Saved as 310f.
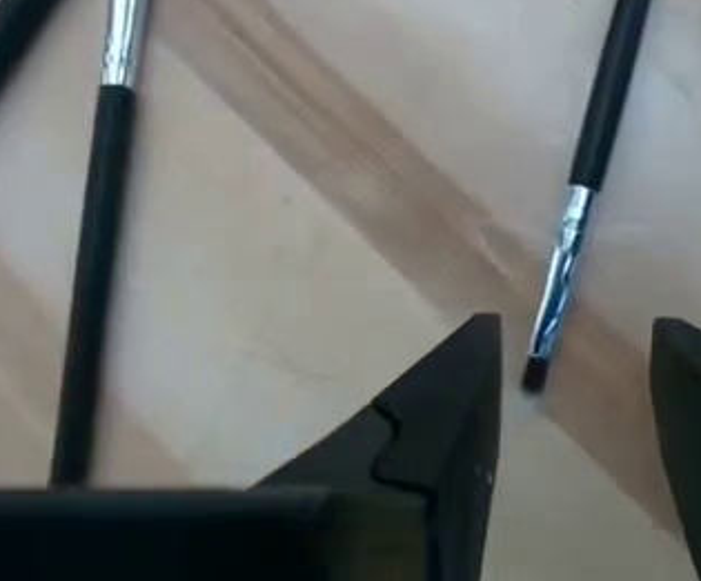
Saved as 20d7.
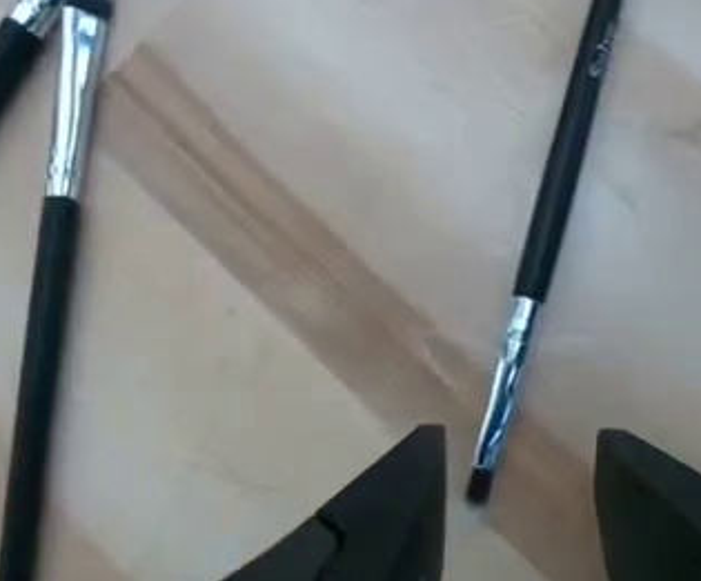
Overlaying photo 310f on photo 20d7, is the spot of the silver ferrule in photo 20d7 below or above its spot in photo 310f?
Below
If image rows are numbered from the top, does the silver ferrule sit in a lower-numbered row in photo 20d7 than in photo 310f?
No
